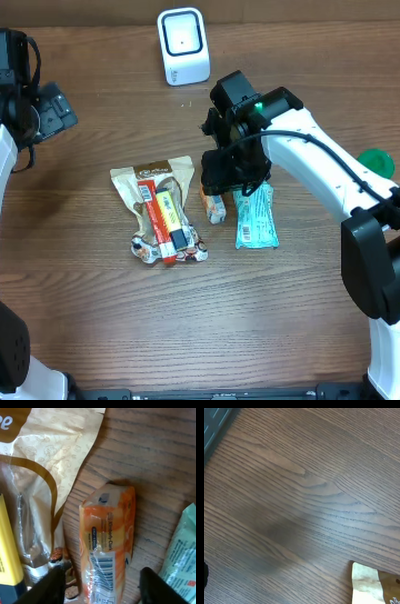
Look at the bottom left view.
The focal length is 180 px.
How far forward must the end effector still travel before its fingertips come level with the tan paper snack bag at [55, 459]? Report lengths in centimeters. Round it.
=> 6
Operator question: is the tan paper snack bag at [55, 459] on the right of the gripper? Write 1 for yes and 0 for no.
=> 0
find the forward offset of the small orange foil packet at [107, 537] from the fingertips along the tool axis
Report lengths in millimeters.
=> 14
